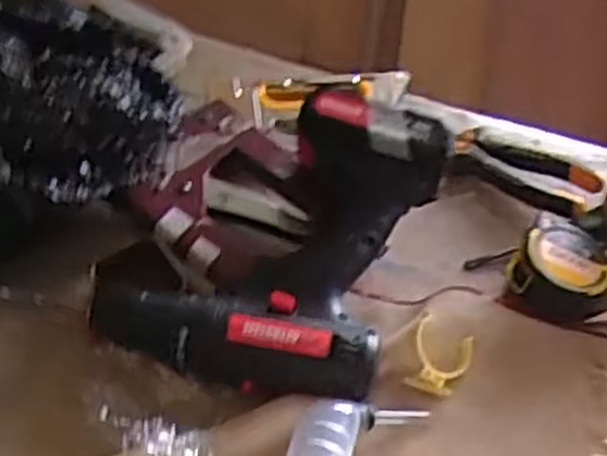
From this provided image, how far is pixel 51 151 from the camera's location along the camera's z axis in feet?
1.78

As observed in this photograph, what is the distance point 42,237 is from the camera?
23.88 inches

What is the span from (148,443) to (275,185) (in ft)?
0.77

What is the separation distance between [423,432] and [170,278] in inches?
7.72

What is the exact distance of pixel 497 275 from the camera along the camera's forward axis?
0.61 m

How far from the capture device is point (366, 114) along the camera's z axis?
563 mm

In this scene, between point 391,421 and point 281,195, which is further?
point 281,195

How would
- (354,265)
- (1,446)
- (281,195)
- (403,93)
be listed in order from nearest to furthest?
(1,446) → (354,265) → (281,195) → (403,93)

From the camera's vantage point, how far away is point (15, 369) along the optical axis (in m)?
0.52

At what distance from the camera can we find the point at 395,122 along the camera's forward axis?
0.56 m

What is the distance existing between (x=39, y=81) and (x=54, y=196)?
0.09m

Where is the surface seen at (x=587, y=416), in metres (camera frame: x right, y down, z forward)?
(0.185, 0.122, 0.540)

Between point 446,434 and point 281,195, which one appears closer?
point 446,434

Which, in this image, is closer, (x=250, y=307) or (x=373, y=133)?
(x=250, y=307)

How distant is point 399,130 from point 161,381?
0.23 m

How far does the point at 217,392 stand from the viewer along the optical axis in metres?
0.52

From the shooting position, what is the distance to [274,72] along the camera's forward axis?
77.3 centimetres

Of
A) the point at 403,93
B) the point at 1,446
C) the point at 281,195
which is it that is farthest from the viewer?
the point at 403,93

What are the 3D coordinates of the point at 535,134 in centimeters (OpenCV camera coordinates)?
(19.8, -8.0, 72.0)

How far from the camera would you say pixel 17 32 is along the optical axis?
61.0cm

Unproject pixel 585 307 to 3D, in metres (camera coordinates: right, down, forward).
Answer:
(0.198, 0.056, 0.587)

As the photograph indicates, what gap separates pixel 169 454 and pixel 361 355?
0.423 feet

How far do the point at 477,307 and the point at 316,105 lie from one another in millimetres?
177
